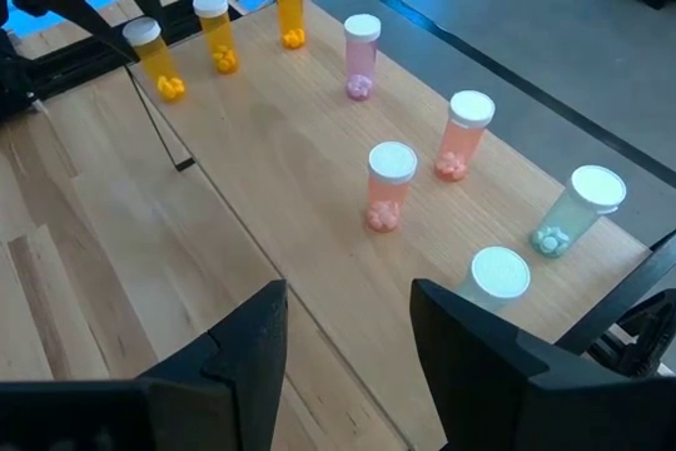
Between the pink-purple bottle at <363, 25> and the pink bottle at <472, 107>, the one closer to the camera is the pink bottle.
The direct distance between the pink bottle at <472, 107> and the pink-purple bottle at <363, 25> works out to 4 inches.
